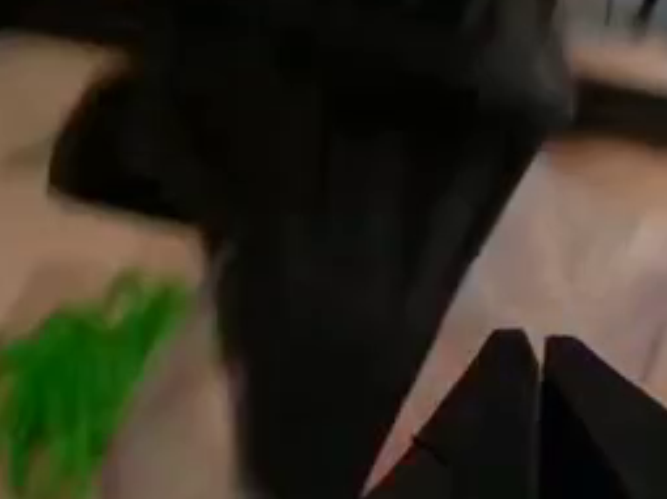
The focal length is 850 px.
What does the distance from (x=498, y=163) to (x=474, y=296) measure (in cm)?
36.9

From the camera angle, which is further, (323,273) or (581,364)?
(323,273)

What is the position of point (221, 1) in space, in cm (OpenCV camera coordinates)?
(-1.6, -3.7, 12.8)

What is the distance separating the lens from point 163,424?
0.414 metres

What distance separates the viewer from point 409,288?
132mm

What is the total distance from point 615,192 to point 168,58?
51.5cm

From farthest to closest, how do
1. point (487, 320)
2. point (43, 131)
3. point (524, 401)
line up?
point (43, 131) → point (487, 320) → point (524, 401)

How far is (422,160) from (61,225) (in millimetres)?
411

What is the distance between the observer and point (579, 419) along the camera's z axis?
0.252 feet

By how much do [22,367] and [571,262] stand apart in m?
0.322

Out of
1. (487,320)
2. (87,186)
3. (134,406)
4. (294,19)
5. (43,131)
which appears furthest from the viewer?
(43,131)

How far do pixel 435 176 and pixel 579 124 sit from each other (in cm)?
55.7

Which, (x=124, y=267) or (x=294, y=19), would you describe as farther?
(x=124, y=267)

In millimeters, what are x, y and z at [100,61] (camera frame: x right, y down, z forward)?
(-169, -140, 650)

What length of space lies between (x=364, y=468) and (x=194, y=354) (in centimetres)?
32.7

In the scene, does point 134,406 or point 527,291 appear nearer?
point 134,406

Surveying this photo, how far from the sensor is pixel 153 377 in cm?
43.3

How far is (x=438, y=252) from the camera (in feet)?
0.438

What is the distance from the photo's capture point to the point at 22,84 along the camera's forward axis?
0.612m

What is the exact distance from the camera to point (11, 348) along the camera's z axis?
0.408 meters

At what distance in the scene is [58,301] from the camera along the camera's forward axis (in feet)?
1.526

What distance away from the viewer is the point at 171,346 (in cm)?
44.8

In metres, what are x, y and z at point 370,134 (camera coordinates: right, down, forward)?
(0.006, -0.018, 0.130)
